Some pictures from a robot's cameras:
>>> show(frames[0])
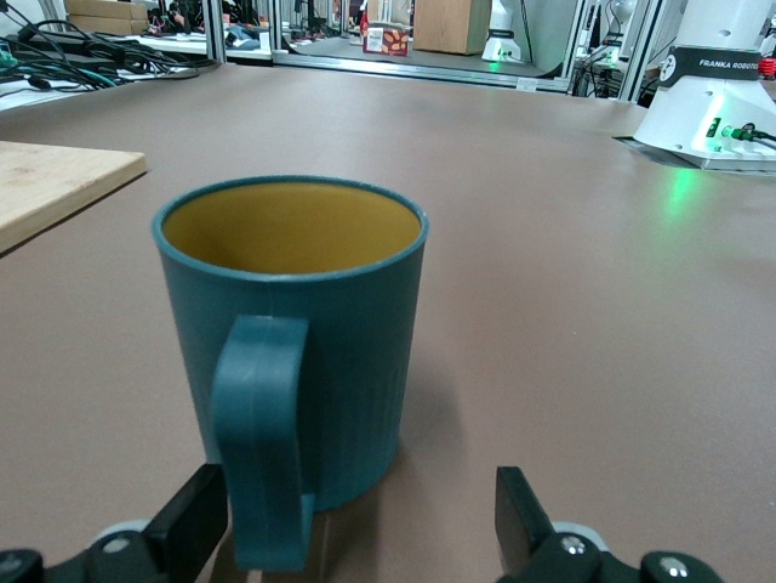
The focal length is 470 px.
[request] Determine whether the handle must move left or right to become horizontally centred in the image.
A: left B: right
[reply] B
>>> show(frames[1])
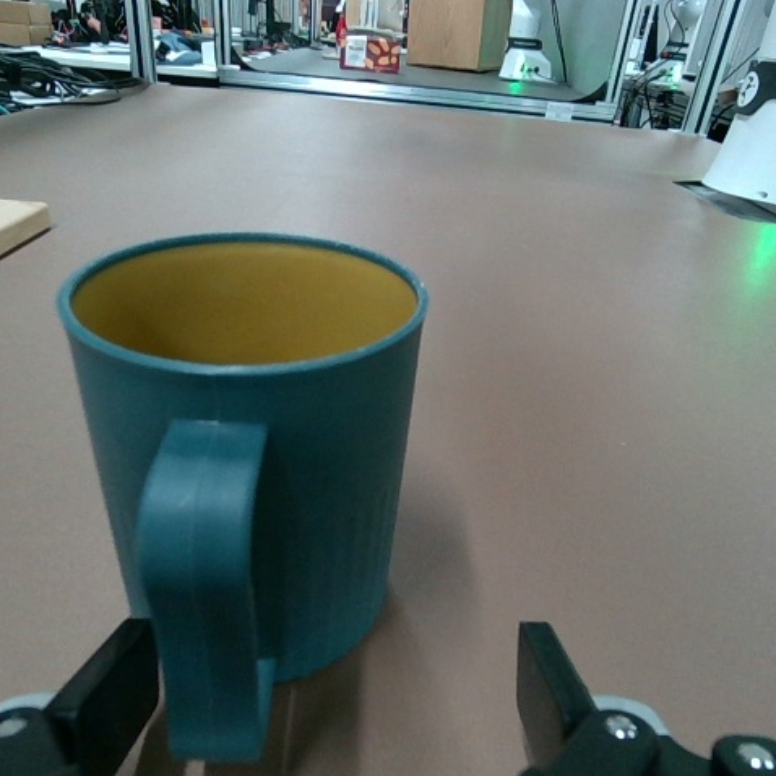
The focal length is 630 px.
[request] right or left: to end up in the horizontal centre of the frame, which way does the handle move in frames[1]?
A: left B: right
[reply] B
